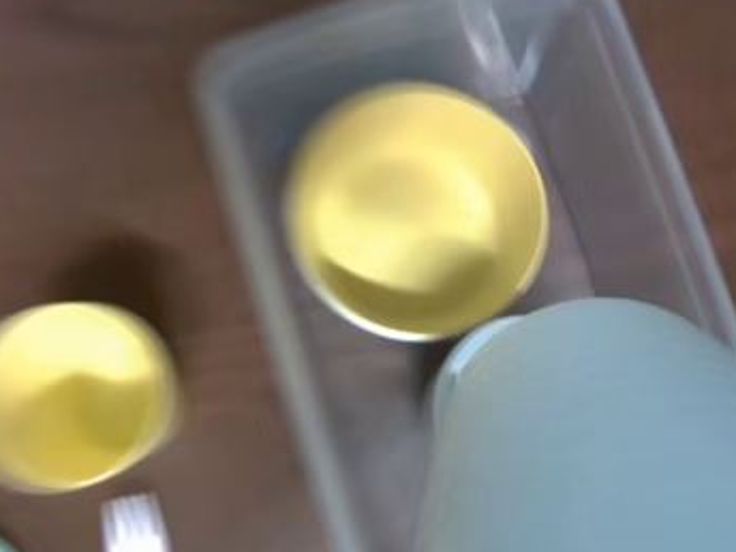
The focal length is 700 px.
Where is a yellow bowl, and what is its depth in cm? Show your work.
Pixel: (416, 200)
Endpoints: (287, 211), (546, 211)
Apparent span = 546 - 287 = 259 px
Real span ~ 11.6 cm
Distance from the camera = focal length * real span / apparent span = 700 * 11.6 / 259 = 31.4 cm
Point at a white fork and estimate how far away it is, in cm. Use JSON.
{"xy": [135, 529], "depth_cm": 34.8}
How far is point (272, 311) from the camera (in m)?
0.365
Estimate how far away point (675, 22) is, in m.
0.403
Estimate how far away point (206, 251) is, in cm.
36.6
